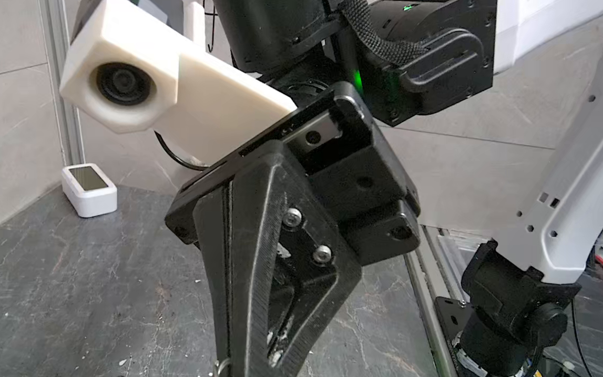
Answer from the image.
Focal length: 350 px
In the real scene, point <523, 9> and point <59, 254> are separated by 23.6 inches, point to point.
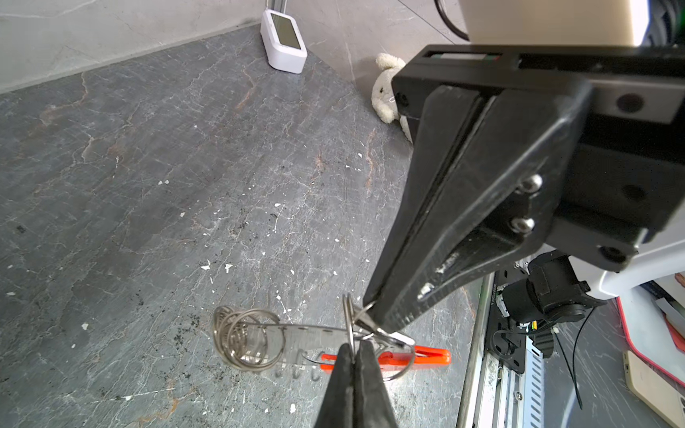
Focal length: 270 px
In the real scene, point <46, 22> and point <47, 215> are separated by 10.0 inches, point to point.
